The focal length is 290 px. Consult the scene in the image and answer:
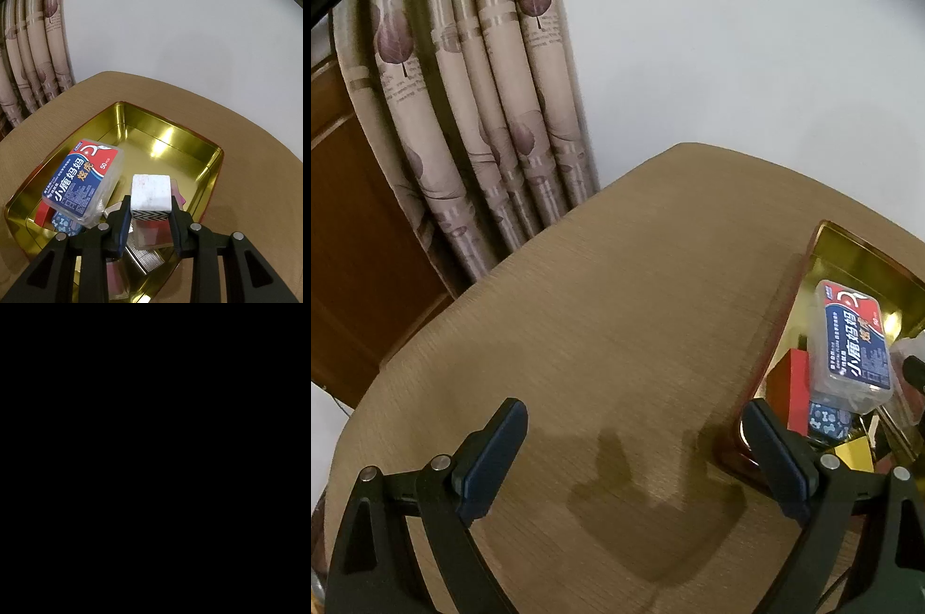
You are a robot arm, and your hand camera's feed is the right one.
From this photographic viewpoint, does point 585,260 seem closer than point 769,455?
No

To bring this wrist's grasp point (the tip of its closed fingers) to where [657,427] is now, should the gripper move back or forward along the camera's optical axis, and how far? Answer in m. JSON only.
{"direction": "forward", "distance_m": 0.059}

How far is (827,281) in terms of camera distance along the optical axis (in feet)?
0.566

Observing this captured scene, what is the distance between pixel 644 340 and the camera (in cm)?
23.3

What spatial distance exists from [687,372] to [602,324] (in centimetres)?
8.3

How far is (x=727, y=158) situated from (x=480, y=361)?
1.575 feet

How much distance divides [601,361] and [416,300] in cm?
53.7

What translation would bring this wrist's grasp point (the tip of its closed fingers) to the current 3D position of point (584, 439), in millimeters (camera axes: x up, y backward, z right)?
(-52, -60, -33)

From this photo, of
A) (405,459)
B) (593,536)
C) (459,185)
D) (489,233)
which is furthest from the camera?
(489,233)

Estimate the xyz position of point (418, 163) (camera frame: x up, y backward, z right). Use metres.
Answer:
(0.275, -0.408, -0.384)

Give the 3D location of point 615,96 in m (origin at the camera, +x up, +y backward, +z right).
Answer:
(0.450, -0.502, -0.012)

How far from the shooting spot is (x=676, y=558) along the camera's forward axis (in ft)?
0.422

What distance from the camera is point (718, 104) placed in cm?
39.8

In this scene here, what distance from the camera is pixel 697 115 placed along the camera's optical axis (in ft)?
1.449

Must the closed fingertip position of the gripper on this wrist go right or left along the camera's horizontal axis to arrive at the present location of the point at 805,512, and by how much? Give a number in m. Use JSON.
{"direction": "right", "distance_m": 0.041}

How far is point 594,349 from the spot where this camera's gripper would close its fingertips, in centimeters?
10.9

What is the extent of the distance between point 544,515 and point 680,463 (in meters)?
0.100

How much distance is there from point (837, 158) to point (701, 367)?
0.433m

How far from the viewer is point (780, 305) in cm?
23.7

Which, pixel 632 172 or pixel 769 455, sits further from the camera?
pixel 632 172

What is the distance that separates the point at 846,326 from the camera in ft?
0.477

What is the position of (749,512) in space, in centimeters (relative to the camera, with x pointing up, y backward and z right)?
(-13.4, -14.0, 8.5)

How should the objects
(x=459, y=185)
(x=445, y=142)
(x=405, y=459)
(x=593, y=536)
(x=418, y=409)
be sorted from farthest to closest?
(x=459, y=185) → (x=445, y=142) → (x=418, y=409) → (x=405, y=459) → (x=593, y=536)

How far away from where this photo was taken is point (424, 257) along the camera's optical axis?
500 mm

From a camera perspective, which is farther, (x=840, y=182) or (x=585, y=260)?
(x=840, y=182)

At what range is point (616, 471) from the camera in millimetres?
172

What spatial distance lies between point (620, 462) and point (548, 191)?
660mm
